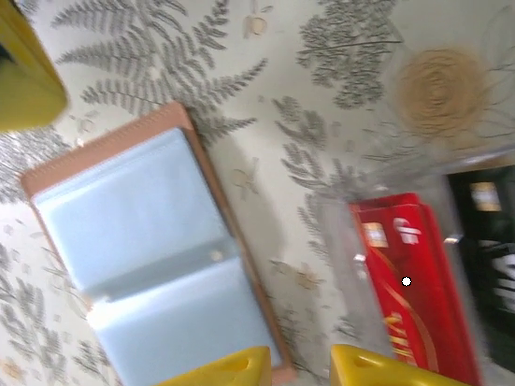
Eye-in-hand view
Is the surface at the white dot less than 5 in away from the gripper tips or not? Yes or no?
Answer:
yes
